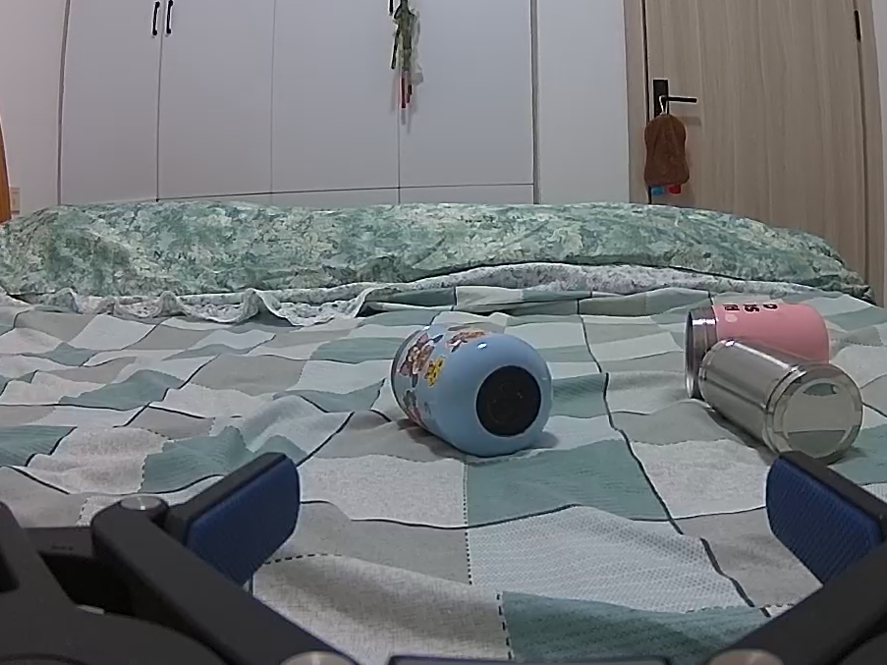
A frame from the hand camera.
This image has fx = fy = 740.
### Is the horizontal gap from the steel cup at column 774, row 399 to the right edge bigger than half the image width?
No

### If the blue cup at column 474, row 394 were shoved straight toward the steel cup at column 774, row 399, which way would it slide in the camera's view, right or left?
Right

